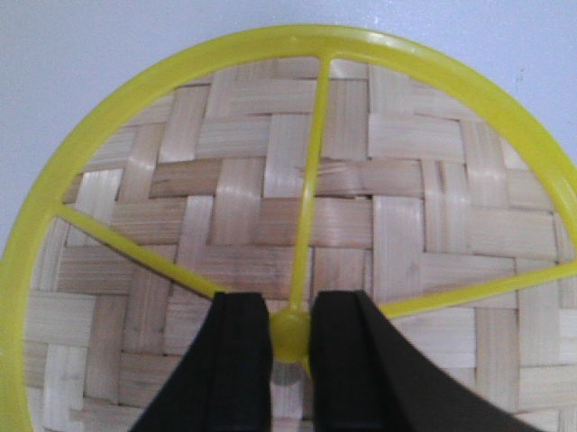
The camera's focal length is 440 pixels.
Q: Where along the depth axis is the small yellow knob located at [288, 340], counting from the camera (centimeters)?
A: About 11.6 cm
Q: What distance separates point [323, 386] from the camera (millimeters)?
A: About 86 mm
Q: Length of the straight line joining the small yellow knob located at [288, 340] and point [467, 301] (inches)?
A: About 2.7 in
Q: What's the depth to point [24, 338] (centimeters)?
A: About 15.4 cm
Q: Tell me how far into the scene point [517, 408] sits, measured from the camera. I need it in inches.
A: About 5.5 in
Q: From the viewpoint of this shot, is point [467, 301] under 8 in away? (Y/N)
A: Y
